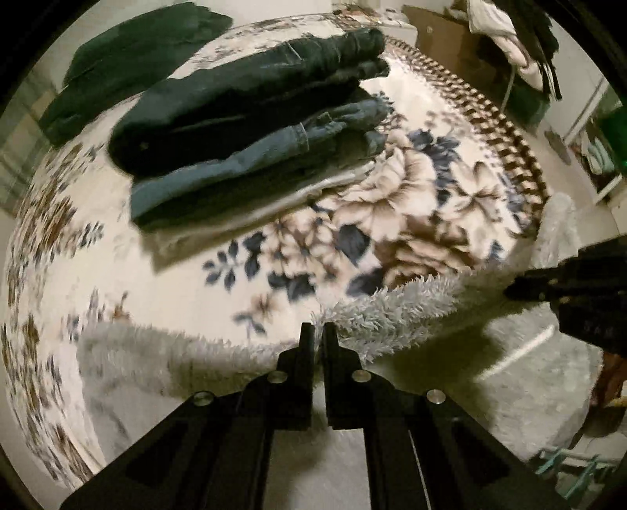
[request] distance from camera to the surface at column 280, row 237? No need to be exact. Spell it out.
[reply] thirty-one centimetres
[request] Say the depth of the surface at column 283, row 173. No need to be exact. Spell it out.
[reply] twenty-six centimetres
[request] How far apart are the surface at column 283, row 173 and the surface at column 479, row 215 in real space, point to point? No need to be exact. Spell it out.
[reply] twenty-nine centimetres
